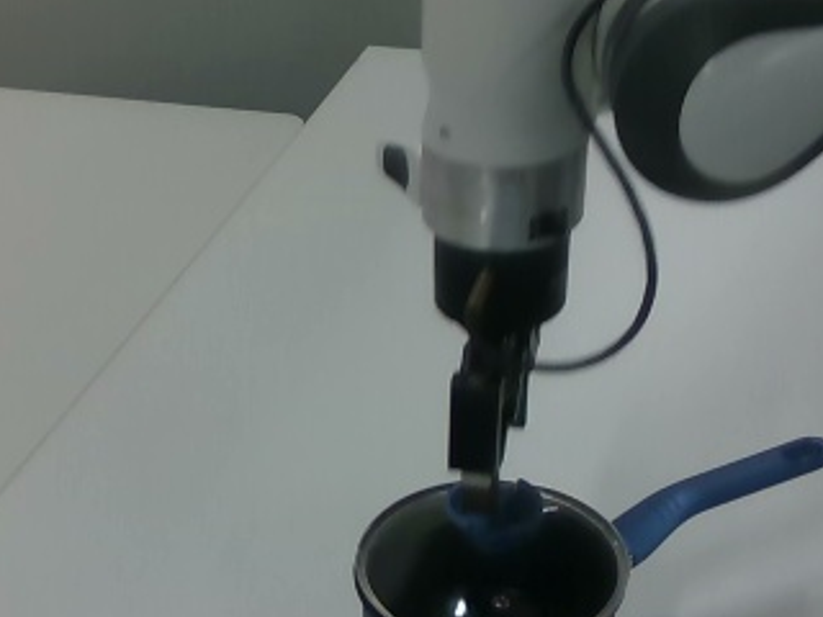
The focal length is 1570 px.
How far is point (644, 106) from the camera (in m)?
0.700
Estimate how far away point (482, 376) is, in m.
0.842
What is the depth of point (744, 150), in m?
0.693
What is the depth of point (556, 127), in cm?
78.5
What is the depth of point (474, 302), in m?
0.846
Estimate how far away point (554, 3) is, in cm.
74.3
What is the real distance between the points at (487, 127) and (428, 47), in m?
0.049
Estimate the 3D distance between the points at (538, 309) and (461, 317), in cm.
4.2
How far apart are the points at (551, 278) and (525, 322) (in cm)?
2.7
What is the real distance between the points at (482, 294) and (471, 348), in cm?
3.5
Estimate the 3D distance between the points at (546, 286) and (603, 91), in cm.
10.7
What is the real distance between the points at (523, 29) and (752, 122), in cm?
12.4
